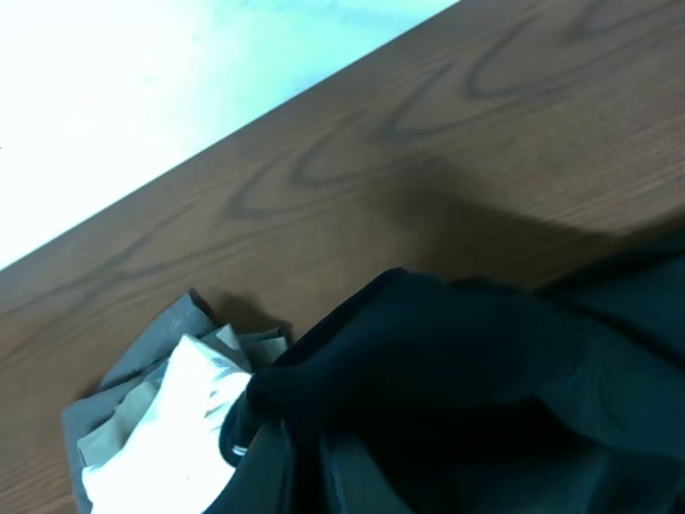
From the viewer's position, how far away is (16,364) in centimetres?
60.9

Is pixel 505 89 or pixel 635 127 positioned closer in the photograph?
pixel 635 127

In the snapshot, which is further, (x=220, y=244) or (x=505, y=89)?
(x=220, y=244)

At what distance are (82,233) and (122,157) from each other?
15.1cm

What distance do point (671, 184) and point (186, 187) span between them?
1.660ft

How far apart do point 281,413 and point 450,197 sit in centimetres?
40.7

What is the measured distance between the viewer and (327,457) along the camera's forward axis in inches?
2.66

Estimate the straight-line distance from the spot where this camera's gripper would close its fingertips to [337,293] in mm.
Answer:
383

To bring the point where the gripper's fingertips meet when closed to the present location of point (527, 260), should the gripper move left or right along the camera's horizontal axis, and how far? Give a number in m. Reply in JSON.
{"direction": "right", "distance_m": 0.172}

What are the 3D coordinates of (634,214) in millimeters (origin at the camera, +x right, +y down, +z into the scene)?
(245, -36, 407)

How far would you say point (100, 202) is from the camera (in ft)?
2.01

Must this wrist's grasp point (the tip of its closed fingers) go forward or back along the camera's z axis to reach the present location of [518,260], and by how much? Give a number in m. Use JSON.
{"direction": "forward", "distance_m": 0.333}

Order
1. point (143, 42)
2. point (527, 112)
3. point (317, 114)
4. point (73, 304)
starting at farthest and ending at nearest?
point (73, 304), point (317, 114), point (527, 112), point (143, 42)

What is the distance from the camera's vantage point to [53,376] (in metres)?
0.58

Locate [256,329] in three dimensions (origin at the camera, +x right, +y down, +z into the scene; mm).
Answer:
(-95, 78, 499)

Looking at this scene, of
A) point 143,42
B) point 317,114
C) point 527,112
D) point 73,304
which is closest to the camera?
point 143,42

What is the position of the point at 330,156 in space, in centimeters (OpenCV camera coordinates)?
(-1.5, -11.3, 52.0)

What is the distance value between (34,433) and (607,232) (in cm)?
69.1

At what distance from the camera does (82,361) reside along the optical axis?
57.0 centimetres

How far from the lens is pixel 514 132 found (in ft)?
1.50

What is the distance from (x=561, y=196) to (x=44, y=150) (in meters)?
0.54

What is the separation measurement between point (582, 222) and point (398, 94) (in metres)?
0.23

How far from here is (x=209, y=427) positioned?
38.1 cm

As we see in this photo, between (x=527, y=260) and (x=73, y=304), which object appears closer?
(x=527, y=260)

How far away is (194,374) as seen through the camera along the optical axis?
397 mm

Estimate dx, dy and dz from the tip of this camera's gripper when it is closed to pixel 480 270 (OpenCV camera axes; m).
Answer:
(0.134, -0.021, 0.343)

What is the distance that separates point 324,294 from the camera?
0.48 m
